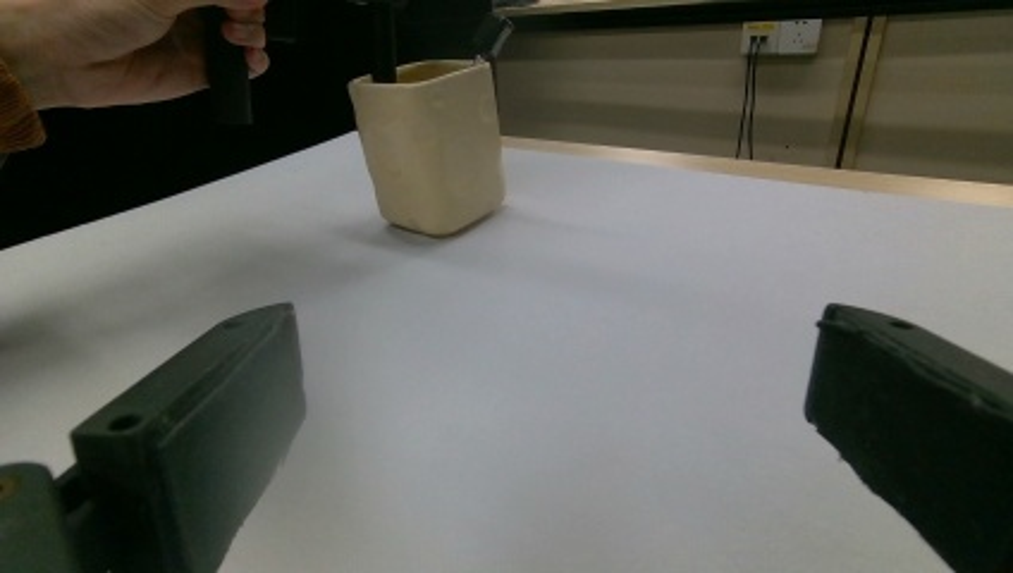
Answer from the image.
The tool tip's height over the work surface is 9 centimetres.
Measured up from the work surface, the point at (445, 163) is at 6 centimetres.
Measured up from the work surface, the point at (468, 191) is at 3 centimetres.
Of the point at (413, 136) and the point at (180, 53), the point at (180, 53) is higher.
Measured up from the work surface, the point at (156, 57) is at 14 centimetres.
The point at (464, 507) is 0 centimetres above the work surface.
